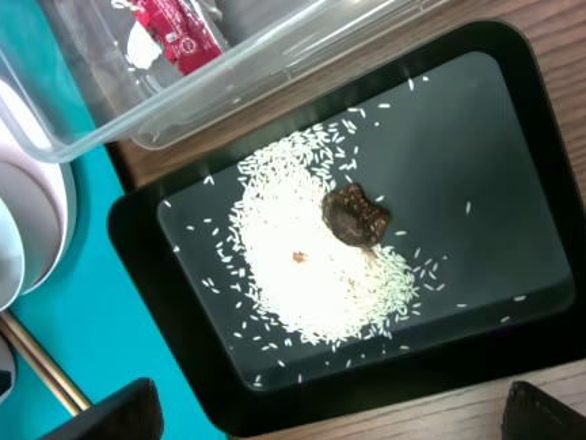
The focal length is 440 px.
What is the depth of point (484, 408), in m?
0.307
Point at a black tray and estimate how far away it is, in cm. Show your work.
Position in the image: (449, 151)
Endpoints: (154, 315), (571, 176)
Size in the image = √((571 - 154)² + (315 - 176)²) = 440 px
Physical size ≈ 27.1 cm
Depth = focal length · physical size / size in the image = 440 · 27.1 / 440 = 27.1 cm
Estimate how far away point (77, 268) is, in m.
0.353
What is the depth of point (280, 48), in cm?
25.4
